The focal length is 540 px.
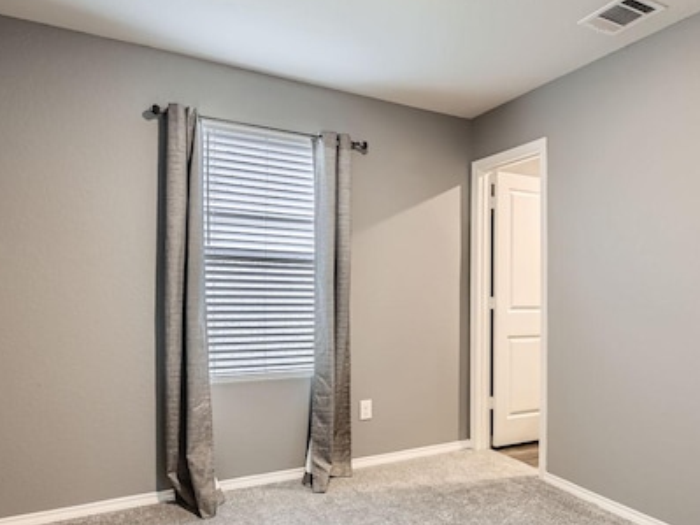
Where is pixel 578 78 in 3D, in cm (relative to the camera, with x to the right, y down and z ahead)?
(128, -103, 296)

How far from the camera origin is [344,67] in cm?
310

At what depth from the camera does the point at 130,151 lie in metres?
2.93

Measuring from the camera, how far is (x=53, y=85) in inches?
110

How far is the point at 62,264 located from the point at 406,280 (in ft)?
6.35

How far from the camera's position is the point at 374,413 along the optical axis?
3474 millimetres

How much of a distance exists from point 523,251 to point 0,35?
10.8 ft

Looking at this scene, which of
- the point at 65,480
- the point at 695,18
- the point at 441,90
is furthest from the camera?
the point at 441,90

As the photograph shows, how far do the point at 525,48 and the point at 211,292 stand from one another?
211 centimetres

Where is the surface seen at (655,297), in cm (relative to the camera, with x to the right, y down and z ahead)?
(148, 17, 248)

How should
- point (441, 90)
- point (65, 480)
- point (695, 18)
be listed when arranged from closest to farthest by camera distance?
point (695, 18) < point (65, 480) < point (441, 90)

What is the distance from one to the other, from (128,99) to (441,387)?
8.35 ft

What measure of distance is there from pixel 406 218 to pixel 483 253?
0.64 metres

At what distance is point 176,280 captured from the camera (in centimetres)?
286

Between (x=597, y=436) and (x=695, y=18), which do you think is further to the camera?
(x=597, y=436)

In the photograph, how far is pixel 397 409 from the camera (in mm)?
3545

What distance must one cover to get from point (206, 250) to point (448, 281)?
1.62 m

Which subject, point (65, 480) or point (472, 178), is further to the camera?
point (472, 178)

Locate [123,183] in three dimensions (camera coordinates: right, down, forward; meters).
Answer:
(-1.13, -0.39, 2.91)

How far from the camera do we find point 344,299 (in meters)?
3.26

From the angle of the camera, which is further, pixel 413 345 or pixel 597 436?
pixel 413 345

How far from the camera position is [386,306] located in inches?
139

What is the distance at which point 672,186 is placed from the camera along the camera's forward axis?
2.41m
